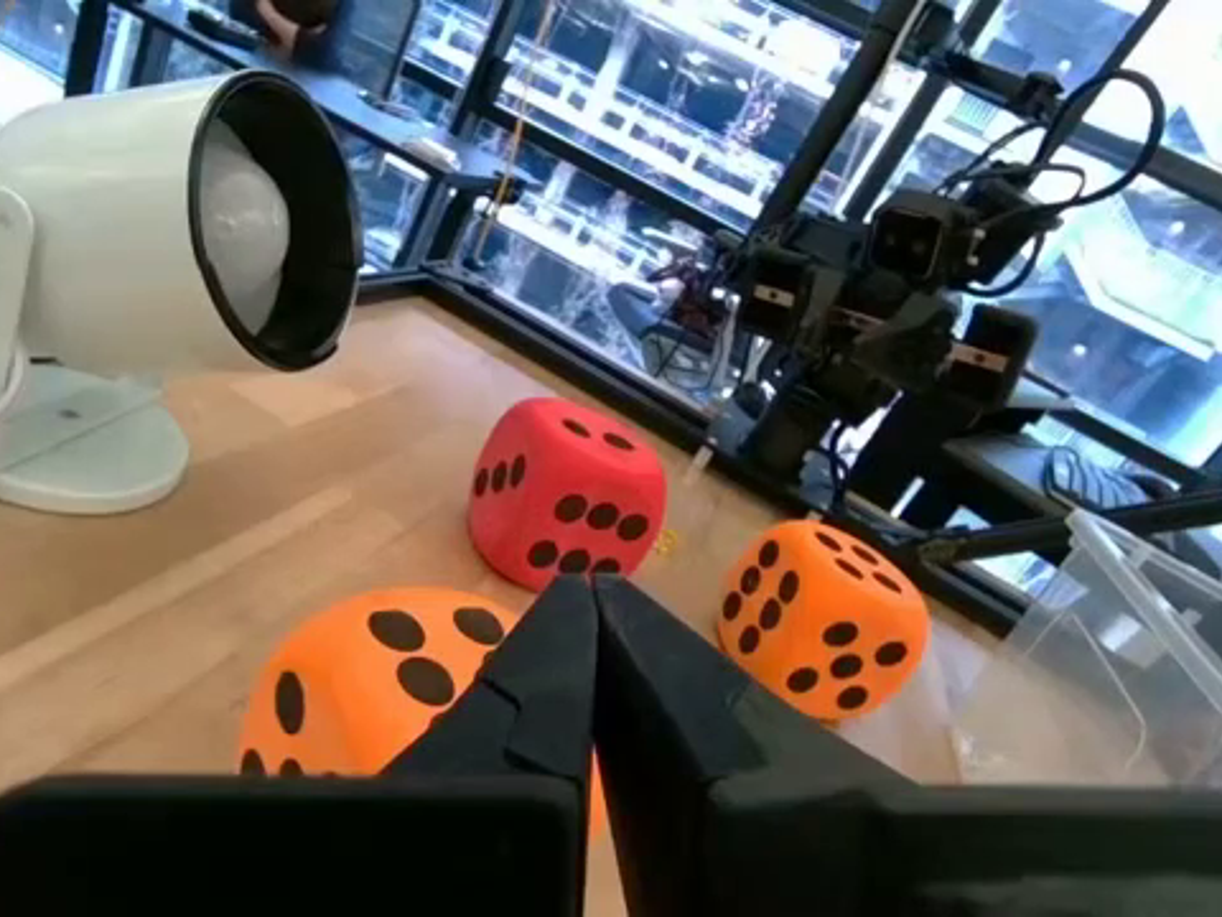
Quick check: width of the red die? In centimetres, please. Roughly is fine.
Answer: 11 centimeters
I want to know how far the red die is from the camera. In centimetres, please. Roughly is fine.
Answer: 43 centimeters
